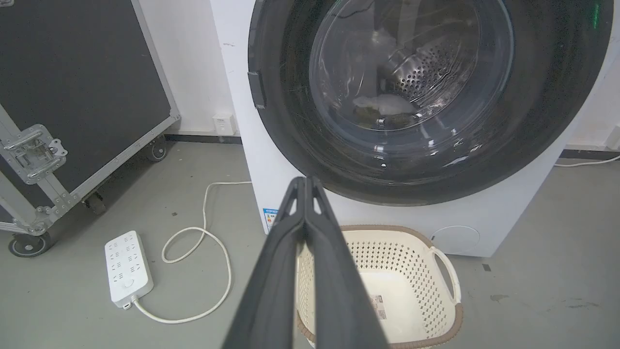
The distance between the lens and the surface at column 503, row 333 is 51.7 centimetres.
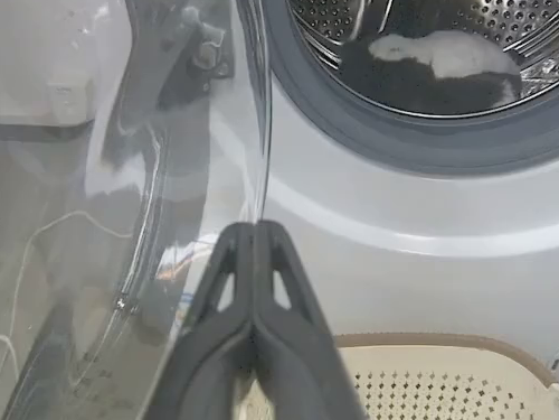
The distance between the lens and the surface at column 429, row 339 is 56.2 centimetres.
